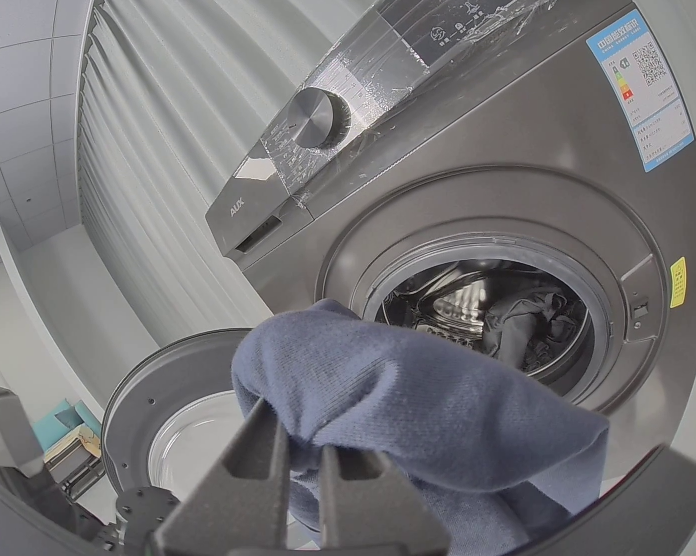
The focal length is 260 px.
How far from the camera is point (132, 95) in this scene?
0.929 metres

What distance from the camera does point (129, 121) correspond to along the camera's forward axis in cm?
104.3

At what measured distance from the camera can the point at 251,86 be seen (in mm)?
702

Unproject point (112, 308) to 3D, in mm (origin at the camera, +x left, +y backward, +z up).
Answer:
(3152, -2660, -539)

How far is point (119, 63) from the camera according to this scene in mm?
837

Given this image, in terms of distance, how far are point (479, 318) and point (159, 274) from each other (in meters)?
2.229

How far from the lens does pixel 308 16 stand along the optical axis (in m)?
0.555

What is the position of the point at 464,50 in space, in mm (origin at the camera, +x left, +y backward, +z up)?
(-93, -141, 158)

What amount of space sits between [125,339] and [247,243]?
374.7 centimetres

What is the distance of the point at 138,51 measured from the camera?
2.444 ft

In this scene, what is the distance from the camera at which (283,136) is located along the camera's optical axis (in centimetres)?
25.1

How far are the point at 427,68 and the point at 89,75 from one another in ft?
8.684

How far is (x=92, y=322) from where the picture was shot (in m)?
2.408

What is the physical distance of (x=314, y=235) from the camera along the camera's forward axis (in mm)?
311

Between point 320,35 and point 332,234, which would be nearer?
point 332,234

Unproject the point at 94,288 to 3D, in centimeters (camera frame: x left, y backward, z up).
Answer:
(342.3, -252.8, -26.9)

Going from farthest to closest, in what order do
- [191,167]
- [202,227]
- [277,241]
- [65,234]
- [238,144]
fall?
[65,234] > [202,227] > [191,167] > [238,144] > [277,241]

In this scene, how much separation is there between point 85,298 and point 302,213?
4.029m

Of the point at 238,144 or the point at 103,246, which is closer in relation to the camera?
the point at 238,144

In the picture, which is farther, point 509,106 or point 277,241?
point 277,241

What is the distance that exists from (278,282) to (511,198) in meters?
0.325

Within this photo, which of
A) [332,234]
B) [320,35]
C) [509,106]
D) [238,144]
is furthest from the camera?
[238,144]

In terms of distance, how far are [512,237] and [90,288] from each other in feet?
14.037
